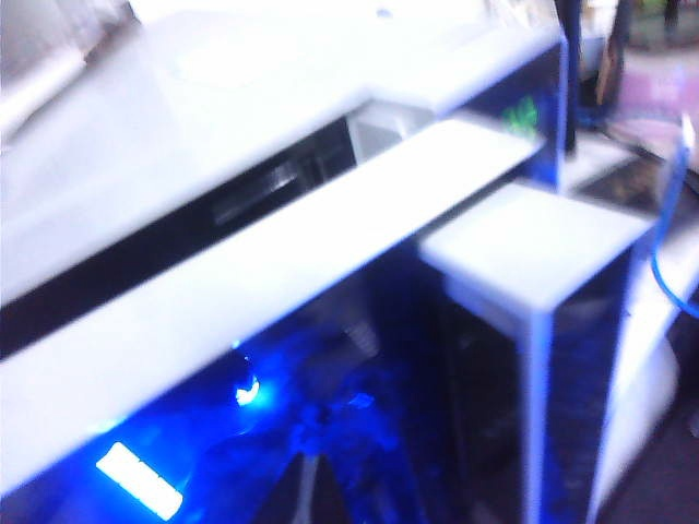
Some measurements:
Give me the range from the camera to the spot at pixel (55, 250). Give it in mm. 130 mm
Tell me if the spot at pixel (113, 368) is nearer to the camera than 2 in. nope
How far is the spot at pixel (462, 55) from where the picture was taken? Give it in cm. 18.4 cm
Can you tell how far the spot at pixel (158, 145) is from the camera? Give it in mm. 172 mm
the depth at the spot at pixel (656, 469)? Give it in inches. 21.4 in
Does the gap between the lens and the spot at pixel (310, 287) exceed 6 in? nope
